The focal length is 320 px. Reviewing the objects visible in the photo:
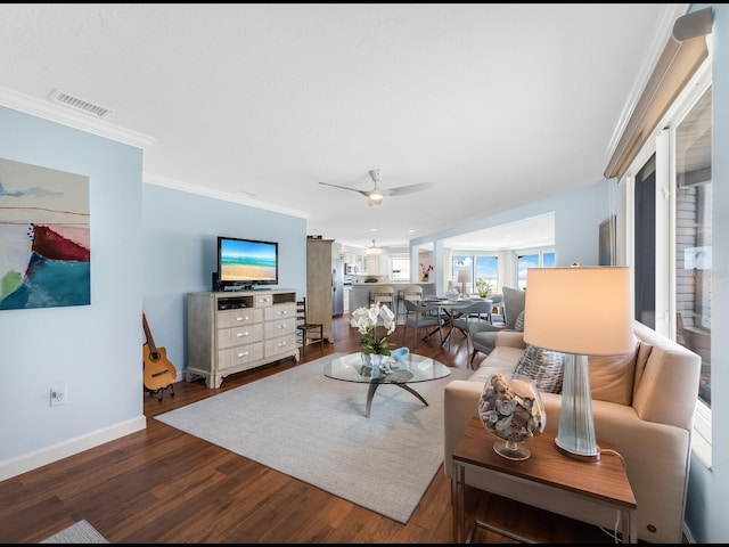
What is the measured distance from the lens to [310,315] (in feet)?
18.7

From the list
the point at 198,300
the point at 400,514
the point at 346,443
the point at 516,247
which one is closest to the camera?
the point at 400,514

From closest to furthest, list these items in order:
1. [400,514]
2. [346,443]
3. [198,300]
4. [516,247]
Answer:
[400,514] < [346,443] < [198,300] < [516,247]

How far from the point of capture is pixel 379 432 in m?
2.45

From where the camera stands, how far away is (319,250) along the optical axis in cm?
574

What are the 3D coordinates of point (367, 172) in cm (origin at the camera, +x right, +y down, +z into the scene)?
(3, -102, 325)

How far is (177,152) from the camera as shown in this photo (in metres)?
2.77

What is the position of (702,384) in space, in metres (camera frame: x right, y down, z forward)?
(1.81, 0.60, 1.72)

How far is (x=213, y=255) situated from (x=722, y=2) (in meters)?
4.45

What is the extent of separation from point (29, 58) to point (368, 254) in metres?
11.2

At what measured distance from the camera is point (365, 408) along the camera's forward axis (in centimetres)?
289

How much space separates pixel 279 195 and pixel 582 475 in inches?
158

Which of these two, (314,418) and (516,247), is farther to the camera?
(516,247)

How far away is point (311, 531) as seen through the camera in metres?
1.52

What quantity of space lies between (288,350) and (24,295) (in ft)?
9.23

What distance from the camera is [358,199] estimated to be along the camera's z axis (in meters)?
4.48

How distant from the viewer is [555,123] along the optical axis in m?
2.28

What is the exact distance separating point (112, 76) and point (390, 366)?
2.74 m

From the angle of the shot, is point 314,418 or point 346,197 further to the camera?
point 346,197

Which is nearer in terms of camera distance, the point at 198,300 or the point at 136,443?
the point at 136,443

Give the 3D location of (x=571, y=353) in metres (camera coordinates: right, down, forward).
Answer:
(0.79, 0.31, 1.23)

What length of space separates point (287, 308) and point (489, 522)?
11.1 ft

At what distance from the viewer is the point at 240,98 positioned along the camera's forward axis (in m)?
1.92
